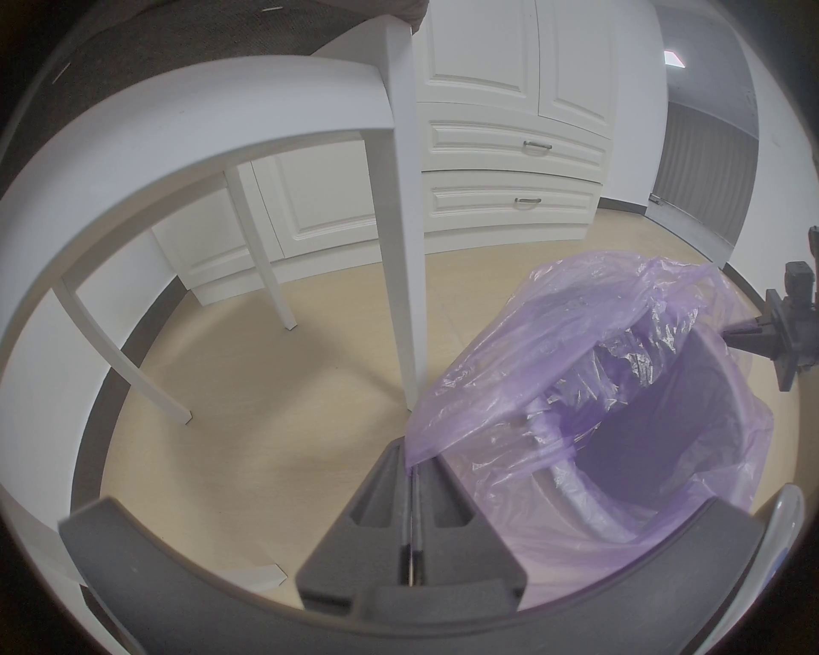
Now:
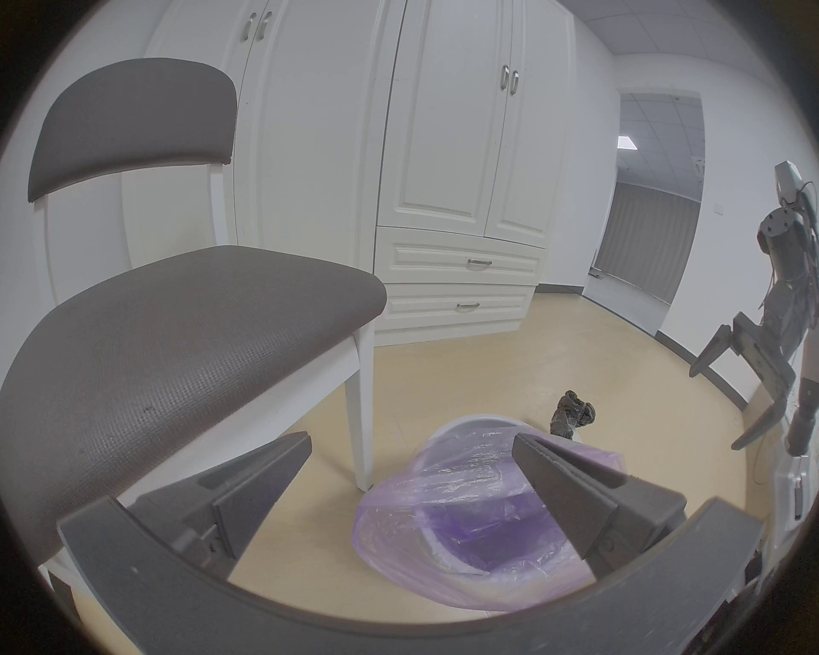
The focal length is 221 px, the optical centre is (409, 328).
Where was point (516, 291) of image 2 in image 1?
[581, 187]
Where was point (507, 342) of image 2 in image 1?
[575, 250]
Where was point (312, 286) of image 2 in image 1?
out of view
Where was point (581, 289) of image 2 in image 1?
[644, 210]
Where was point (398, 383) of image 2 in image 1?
[452, 287]
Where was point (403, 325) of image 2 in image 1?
[453, 225]
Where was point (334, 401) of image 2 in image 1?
[376, 310]
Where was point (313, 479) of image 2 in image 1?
[350, 400]
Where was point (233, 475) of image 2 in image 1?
on the gripper
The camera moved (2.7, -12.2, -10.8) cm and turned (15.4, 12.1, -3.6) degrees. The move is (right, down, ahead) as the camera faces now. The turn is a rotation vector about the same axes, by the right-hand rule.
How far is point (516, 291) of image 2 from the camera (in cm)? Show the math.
Same point in image 1: (581, 187)
Lens distortion: too large to triangulate
Estimated depth ~ 94.7 cm
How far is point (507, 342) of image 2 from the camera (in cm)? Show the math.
Same point in image 1: (575, 250)
Lens distortion: too large to triangulate
Estimated depth ~ 99.9 cm
